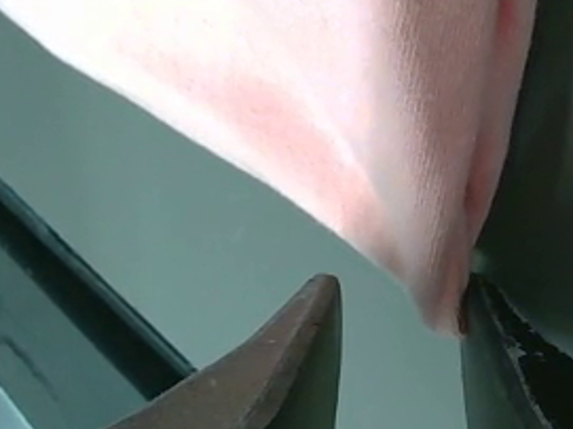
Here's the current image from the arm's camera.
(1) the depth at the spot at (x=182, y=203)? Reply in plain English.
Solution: I'd say 233 millimeters.
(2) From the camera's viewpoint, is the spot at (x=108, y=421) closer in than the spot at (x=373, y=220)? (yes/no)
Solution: no
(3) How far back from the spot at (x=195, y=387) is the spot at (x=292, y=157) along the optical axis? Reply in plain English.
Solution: Something like 58 millimeters.
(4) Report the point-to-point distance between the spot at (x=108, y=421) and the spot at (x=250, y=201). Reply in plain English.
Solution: Somewhere around 187 millimeters.
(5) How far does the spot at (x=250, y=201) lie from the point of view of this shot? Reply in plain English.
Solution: That's 203 millimeters.
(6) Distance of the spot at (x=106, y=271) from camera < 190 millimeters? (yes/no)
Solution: no
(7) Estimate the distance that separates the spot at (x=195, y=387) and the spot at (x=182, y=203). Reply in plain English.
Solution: I get 140 millimeters.
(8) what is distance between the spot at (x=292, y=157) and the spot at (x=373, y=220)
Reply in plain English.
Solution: About 23 millimeters apart.
